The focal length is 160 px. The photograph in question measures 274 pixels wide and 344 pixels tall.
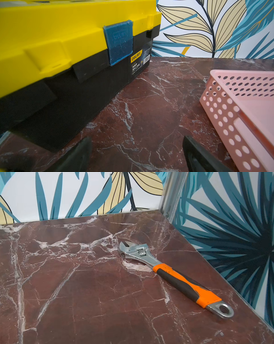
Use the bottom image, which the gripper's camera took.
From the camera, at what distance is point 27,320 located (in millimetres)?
178

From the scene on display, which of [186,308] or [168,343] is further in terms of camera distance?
[186,308]

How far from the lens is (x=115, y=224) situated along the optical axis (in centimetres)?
38.4

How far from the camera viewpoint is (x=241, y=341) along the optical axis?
22.5cm

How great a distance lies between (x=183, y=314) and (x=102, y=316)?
0.12 meters

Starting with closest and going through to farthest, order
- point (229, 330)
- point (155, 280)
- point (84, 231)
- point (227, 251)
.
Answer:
point (229, 330)
point (155, 280)
point (84, 231)
point (227, 251)

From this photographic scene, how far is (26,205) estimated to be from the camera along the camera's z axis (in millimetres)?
353

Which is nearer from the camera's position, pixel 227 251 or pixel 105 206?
pixel 227 251

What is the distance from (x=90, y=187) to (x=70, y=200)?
0.06 m

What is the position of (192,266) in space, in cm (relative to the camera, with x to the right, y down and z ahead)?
(9.8, 1.6, 31.7)

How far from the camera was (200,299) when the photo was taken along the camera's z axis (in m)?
0.25

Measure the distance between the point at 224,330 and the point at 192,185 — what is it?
329 millimetres

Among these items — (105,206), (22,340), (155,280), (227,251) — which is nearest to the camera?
(22,340)

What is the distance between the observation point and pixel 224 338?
0.732 ft

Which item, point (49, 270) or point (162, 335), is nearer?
point (162, 335)

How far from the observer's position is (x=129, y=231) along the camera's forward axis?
371 mm

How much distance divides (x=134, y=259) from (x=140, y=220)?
14.6cm

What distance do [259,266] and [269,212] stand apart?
0.08 metres

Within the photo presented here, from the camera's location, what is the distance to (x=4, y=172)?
301 mm

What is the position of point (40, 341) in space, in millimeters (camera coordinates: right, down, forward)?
(-118, 96, 164)

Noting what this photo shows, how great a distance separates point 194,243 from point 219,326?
252 mm

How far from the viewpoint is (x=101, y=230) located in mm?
358

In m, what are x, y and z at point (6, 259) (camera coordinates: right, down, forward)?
(-0.241, 0.000, 0.246)
